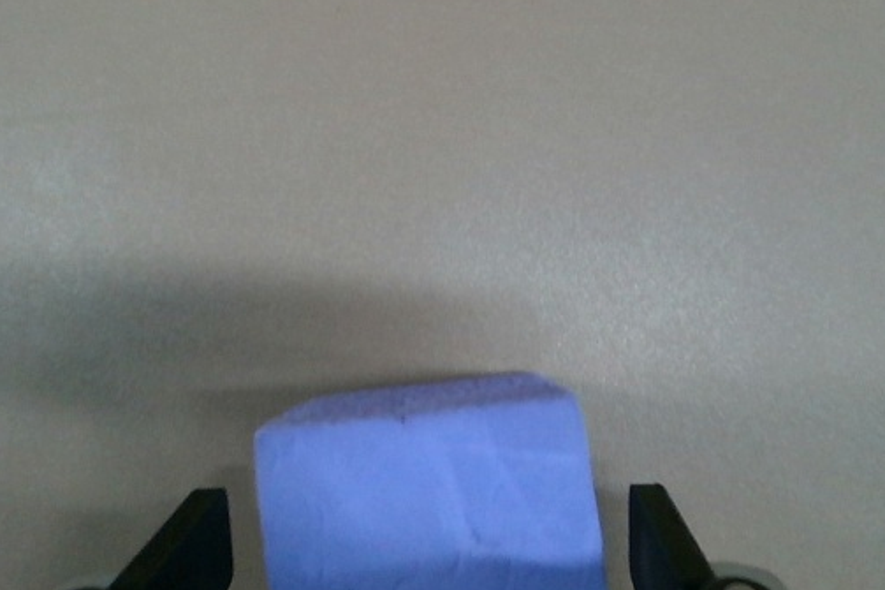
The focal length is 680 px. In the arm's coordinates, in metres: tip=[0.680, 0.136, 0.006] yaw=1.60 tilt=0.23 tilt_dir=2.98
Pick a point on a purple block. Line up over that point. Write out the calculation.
Purple block: pixel (428, 508)
Where the gripper would land: (430, 495)
Error right in the picture ~ 0.001 m
Error up in the picture ~ 0.011 m
Picture right, in the arm's axes = (cos(yaw), sin(yaw)) = (cos(1.60), sin(1.60)) = (-0.029, 1.000)
Picture up, in the arm's axes = (-sin(yaw), cos(yaw)) = (-1.000, -0.029)
Move = error right * picture right + error up * picture up = 0.001 * (-0.029, 1.000) + 0.011 * (-1.000, -0.029) = (-0.011, 0.001) m
New position = tip + move = (0.680, 0.136) + (-0.011, 0.001) = (0.669, 0.137) m
Length of the move = sqrt((-0.011)**2 + 0.001**2) = 0.011 m
Already lined up (within 0.02 m)? 0.011 < 0.02, so yes
